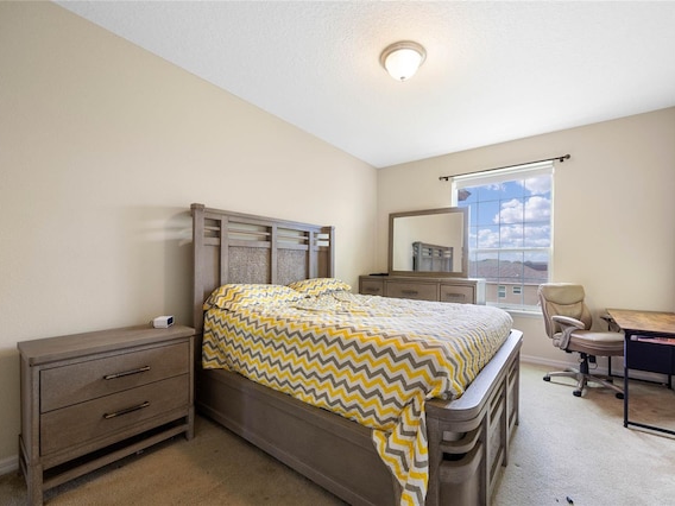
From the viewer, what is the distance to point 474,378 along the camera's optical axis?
1372mm

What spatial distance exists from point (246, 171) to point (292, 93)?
34.0 inches

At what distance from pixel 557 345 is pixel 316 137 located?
3542mm

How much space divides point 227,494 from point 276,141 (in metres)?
2.98

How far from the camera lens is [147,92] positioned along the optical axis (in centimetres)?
229

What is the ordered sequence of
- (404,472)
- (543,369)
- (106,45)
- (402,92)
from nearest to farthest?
(404,472), (106,45), (402,92), (543,369)

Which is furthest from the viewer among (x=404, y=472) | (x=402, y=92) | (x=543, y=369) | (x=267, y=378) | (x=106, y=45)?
(x=543, y=369)

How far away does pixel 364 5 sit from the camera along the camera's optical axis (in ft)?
5.75

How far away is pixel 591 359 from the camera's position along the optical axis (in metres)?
2.94

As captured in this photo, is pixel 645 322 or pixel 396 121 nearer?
pixel 645 322

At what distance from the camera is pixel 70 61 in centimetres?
196

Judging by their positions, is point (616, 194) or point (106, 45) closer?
point (106, 45)

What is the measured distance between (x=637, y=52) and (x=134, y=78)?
3.71m

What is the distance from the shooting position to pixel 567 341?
8.70ft

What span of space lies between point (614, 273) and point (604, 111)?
173 centimetres

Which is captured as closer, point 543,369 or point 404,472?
point 404,472

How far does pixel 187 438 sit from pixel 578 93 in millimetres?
4257

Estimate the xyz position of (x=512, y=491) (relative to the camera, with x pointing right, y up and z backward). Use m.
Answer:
(0.94, -1.28, -1.50)

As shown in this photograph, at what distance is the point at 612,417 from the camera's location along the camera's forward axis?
2.20 m

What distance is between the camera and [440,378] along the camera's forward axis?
1.15 m

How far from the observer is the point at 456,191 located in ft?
13.6

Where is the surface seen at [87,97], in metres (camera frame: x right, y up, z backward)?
(-1.65, 1.03, -2.02)

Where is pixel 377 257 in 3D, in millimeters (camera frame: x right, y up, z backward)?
(680, -70, -4785)
